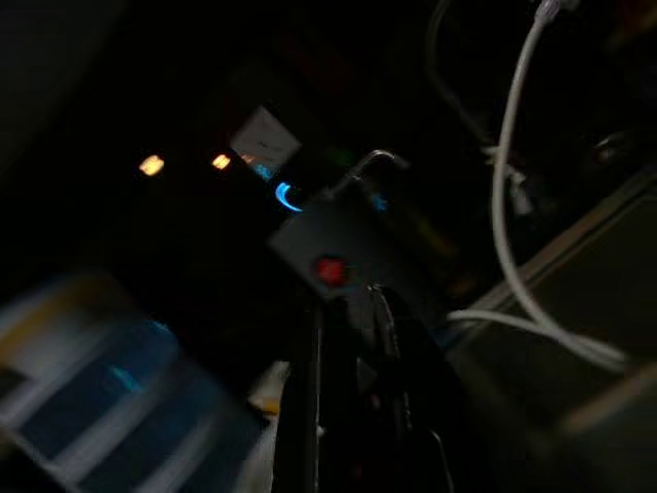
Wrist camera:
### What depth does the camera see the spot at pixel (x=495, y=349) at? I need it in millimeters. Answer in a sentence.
The spot at pixel (x=495, y=349) appears at a camera distance of 477 mm.

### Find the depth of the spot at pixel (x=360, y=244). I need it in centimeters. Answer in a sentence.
Looking through the camera, the spot at pixel (x=360, y=244) is about 50.9 cm away.

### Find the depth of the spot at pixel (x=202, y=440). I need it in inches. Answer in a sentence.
The spot at pixel (x=202, y=440) is at a depth of 22.3 in.

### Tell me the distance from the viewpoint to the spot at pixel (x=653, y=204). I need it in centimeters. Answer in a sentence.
The distance from the camera to the spot at pixel (x=653, y=204) is 44.7 cm.

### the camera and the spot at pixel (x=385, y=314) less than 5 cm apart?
No

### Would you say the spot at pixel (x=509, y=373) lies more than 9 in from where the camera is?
Yes

